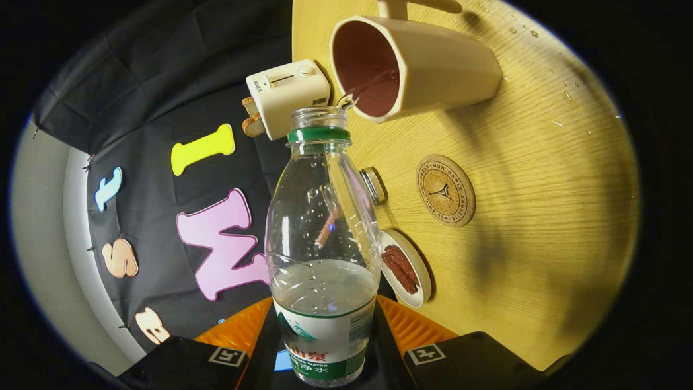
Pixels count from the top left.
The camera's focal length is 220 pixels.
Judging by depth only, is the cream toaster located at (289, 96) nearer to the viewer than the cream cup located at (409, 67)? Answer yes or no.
No.
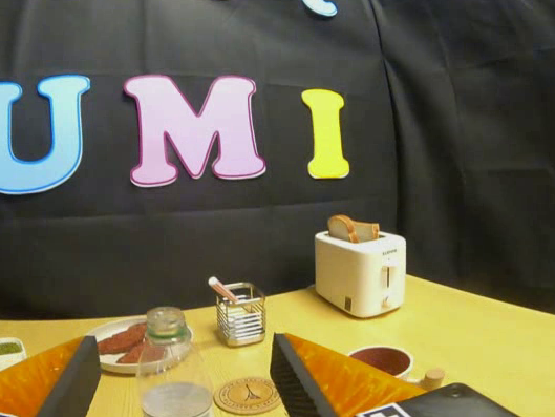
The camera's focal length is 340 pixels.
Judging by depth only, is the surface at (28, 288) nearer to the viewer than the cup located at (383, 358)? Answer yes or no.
No.
